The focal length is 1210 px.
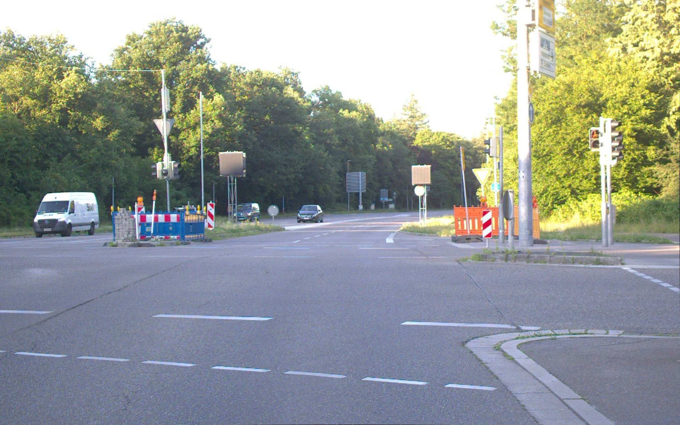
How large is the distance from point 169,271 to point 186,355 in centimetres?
1144

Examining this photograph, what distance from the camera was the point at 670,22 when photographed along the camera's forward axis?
64.2 m

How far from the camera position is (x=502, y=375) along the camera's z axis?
994 cm

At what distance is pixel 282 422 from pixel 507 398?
178 cm

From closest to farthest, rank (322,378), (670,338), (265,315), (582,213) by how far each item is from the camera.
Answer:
(322,378), (670,338), (265,315), (582,213)

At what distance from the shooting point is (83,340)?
12.3m

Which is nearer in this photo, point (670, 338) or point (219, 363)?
point (219, 363)

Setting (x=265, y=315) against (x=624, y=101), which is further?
(x=624, y=101)

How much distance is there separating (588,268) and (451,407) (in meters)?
13.7

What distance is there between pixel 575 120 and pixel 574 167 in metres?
2.89

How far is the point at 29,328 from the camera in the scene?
44.0 ft

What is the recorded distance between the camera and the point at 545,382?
31.1 ft

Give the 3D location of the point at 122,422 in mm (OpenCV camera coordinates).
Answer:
(-1426, 1404, 8019)

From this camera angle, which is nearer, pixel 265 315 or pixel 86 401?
pixel 86 401

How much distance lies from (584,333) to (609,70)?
173 feet

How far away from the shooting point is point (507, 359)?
35.6 feet

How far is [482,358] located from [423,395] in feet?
6.51

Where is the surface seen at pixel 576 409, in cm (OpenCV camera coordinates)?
(166, 139, 844)

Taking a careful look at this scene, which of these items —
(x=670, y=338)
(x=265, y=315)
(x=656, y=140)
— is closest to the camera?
(x=670, y=338)

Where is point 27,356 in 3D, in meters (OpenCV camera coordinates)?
(-2.84, 1.35, 11.10)

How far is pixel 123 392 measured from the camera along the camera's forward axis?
9.09 metres

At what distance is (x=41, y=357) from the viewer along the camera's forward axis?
11105 mm

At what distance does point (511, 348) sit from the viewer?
11503mm
